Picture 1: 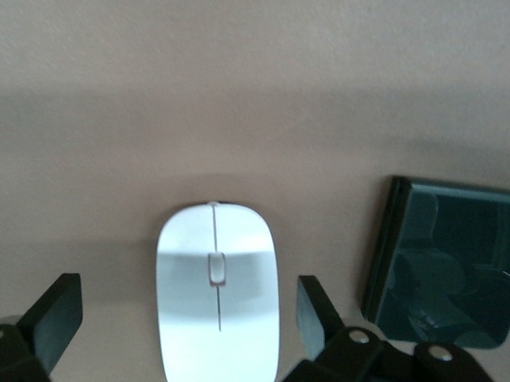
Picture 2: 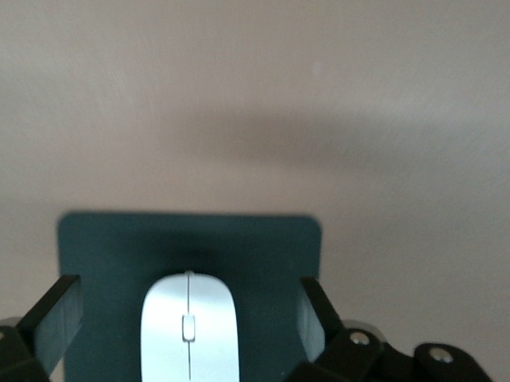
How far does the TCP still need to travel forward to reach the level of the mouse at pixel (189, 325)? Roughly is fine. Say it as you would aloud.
Four centimetres.
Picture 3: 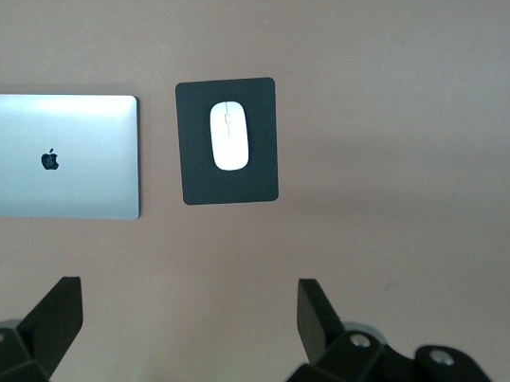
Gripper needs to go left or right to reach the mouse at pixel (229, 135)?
Right.
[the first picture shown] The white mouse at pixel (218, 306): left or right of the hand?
Right.
